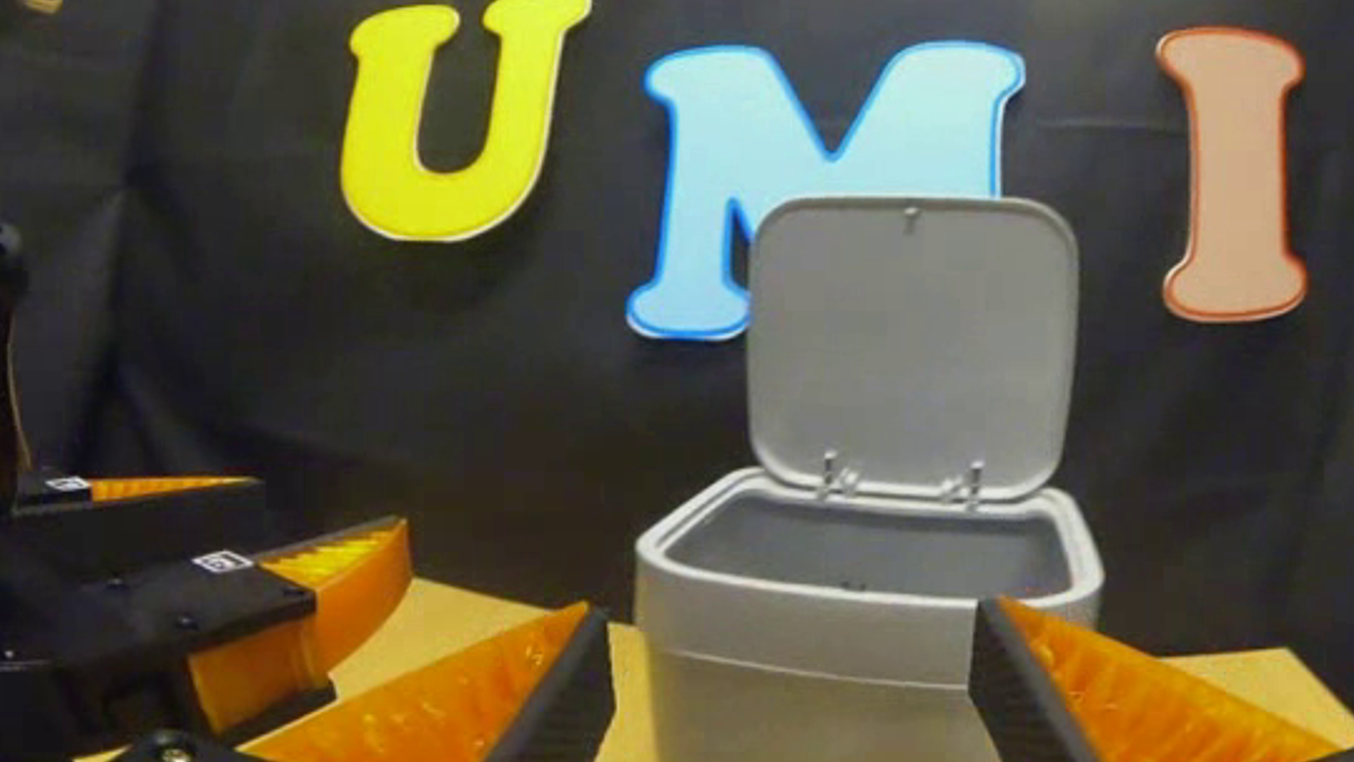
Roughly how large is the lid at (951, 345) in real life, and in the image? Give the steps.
Physical size ≈ 19.2 cm
Opposite edges: (745, 345), (1071, 345)
Apparent size = 1071 - 745 = 326 px
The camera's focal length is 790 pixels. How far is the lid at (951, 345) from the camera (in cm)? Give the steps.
Distance from the camera = focal length × physical size / apparent size = 790 × 19.2 / 326 = 46.5 cm
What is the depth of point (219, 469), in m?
0.808
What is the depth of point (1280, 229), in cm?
64.1
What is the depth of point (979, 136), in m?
0.665
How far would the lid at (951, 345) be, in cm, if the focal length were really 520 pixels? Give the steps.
Distance from the camera = focal length × physical size / apparent size = 520 × 19.2 / 326 = 30.6 cm
